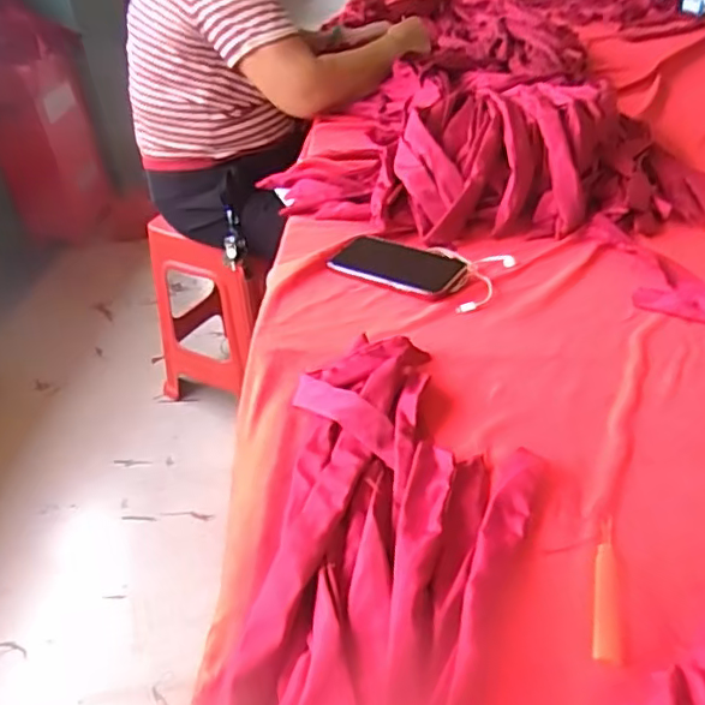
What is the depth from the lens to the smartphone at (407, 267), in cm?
77.5
